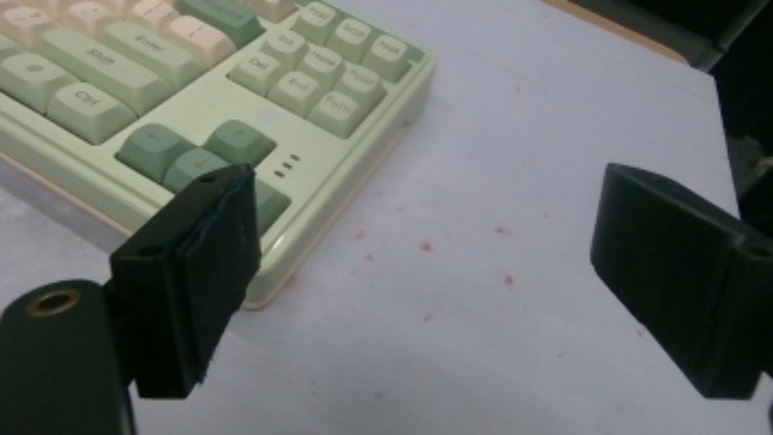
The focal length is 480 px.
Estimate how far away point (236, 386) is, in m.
0.14
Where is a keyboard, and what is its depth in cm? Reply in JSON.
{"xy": [140, 64], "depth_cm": 18.5}
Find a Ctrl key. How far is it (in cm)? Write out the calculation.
Pixel: (83, 109)
Edge pixels: (57, 92), (116, 129)
Size in the image = √((116 − 57)² + (129 − 92)²) = 70 px
Physical size ≈ 2.2 cm
Distance from the camera = focal length × physical size ÷ size in the image = 480 × 2.2 ÷ 70 = 15.1 cm
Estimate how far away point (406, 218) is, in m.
0.20
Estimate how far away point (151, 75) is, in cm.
17.6
